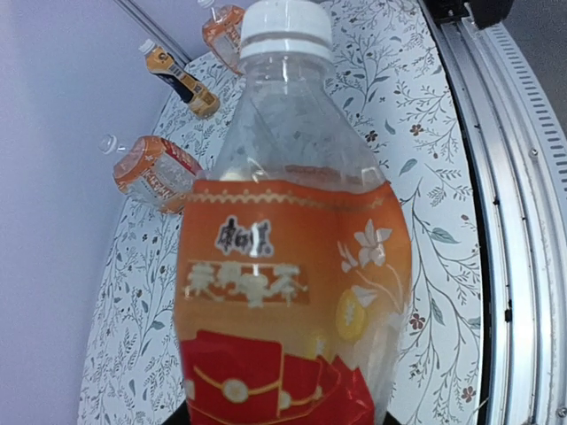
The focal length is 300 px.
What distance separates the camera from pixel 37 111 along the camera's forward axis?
50.0cm

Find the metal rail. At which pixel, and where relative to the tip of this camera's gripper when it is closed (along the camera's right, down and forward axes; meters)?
[509,221], offset (0.238, -0.038, 0.159)

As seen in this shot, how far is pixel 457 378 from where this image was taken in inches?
8.65

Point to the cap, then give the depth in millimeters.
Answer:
(285, 26), 77 millimeters

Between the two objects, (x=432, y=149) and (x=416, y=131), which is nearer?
(x=432, y=149)

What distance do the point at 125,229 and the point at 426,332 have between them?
2.024 feet

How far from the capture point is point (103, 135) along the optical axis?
0.653 metres

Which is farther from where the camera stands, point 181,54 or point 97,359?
point 181,54

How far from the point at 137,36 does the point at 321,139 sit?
37.69 inches

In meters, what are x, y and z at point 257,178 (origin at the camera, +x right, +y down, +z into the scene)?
(-0.005, -0.006, 0.059)

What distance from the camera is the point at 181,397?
14.21 inches

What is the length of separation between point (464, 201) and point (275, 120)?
0.975ft

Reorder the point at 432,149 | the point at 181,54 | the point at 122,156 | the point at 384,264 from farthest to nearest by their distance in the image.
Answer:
the point at 181,54
the point at 122,156
the point at 432,149
the point at 384,264

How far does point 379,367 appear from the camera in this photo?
57mm

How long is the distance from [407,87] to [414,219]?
0.210m

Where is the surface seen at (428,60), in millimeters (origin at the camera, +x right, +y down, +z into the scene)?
(229, -230, 393)

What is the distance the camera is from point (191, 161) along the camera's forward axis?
1.609 feet

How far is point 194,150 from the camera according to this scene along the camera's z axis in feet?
1.959

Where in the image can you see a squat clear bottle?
[292,266]

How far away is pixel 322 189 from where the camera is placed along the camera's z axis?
2.49 inches
